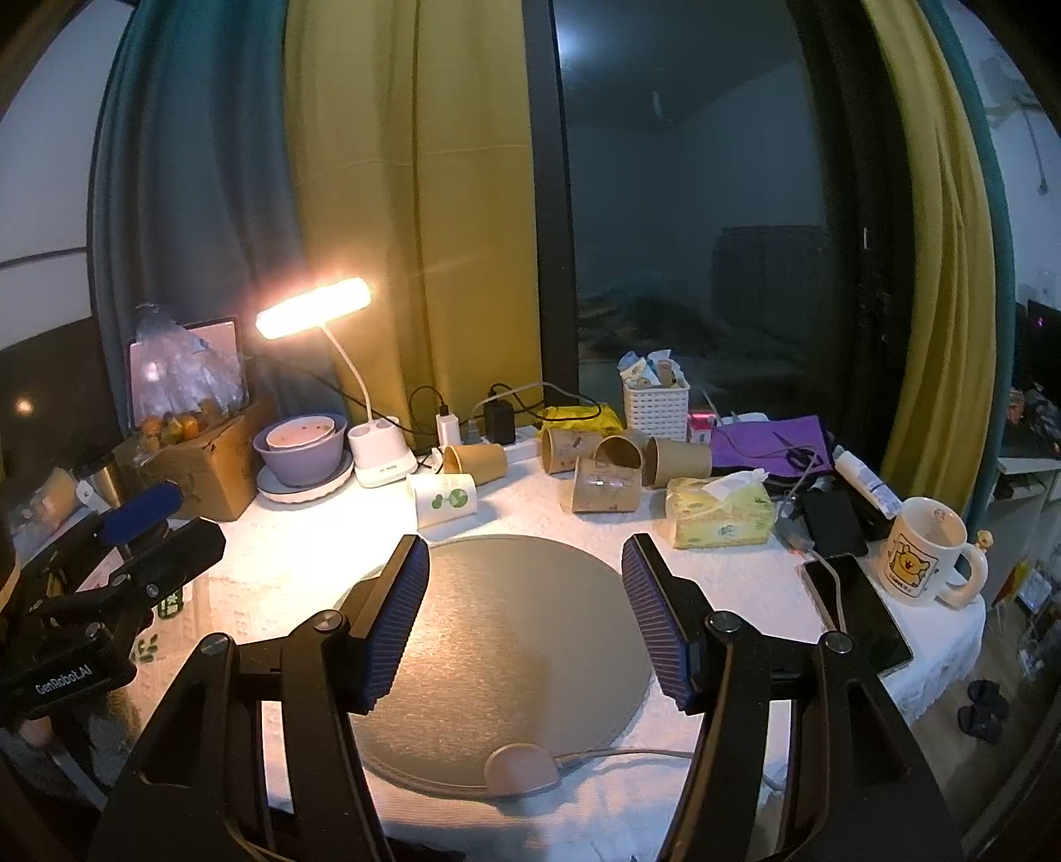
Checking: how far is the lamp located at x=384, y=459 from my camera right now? Somewhere near 645mm.
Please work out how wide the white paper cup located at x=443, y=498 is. 80mm
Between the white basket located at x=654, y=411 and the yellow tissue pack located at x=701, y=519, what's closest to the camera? The yellow tissue pack is the nearer one.
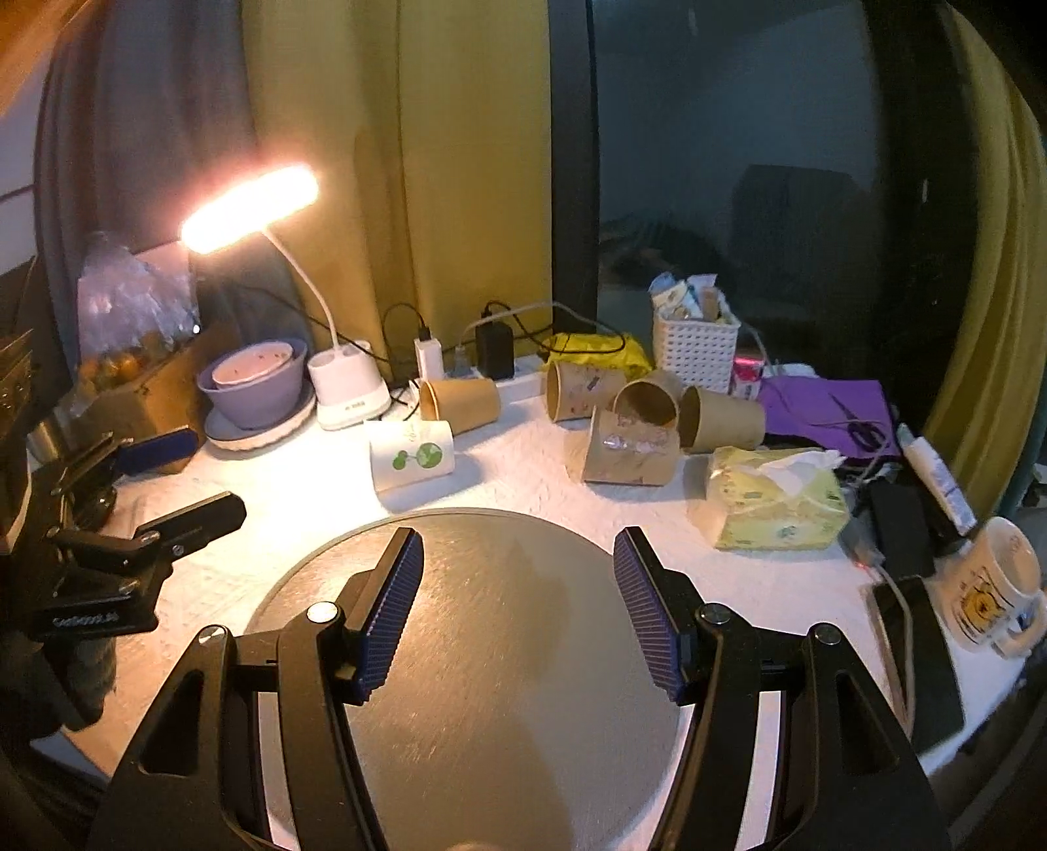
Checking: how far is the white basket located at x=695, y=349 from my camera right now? Somewhere near 439mm.
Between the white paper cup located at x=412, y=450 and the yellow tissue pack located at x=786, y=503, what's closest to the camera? The yellow tissue pack is the nearer one.
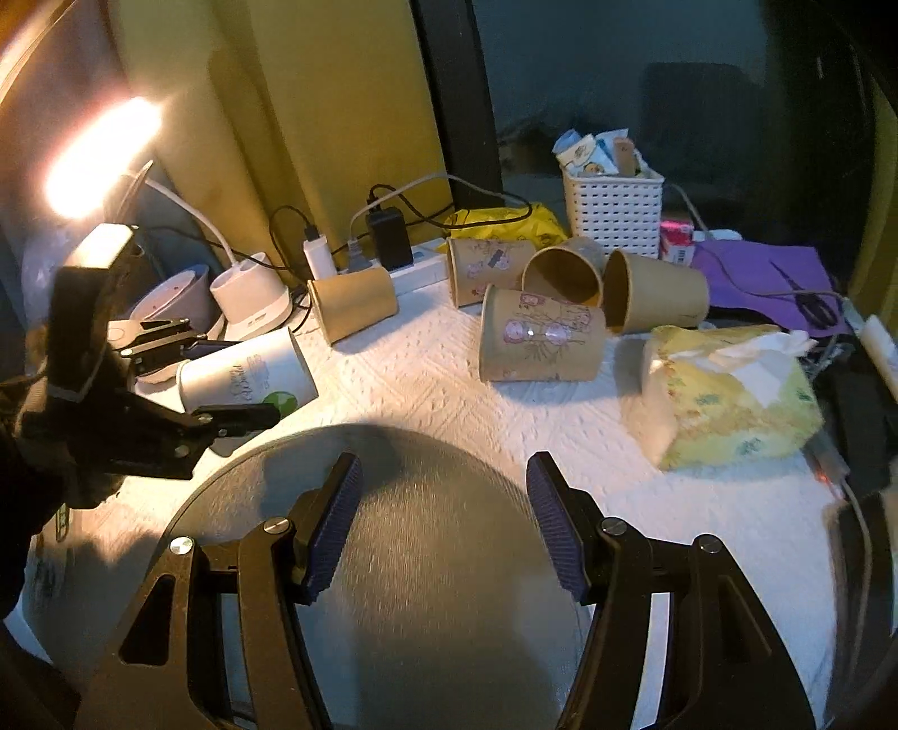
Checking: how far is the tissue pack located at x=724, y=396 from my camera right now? Somewhere near 143mm.
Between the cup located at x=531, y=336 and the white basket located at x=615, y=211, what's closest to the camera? The cup is the nearer one.
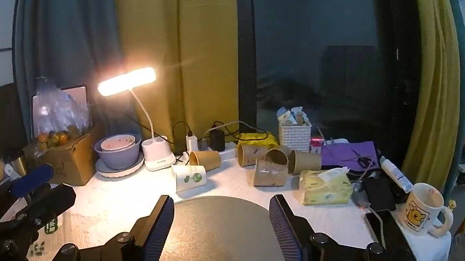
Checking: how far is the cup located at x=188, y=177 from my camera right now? Somewhere near 492mm.
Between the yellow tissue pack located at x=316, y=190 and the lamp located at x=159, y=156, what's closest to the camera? The yellow tissue pack is the nearer one.
